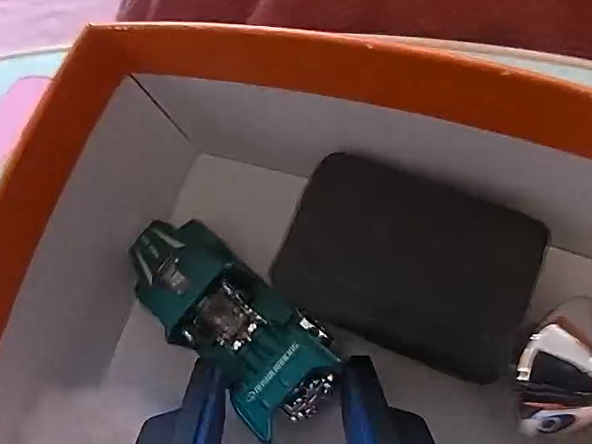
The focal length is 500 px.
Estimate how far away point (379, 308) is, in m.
0.109
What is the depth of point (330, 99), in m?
0.105
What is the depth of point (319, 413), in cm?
12.7
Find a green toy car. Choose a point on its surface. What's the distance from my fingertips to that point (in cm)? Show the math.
Where the fingertips would meet: pixel (284, 382), depth ≈ 12.9 cm
Green toy car: pixel (211, 306), depth ≈ 12.6 cm
Forward = object depth - fingertip depth = 12.6 - 12.9 = -0.3 cm
Right of the fingertips ≈ -1.9 cm
Down from the fingertips ≈ -2.1 cm
Total distance = sqrt(forward^2 + right^2 + down^2) = sqrt((-0.3)^2 + (-1.9)^2 + (-2.1)^2) = 2.8 cm
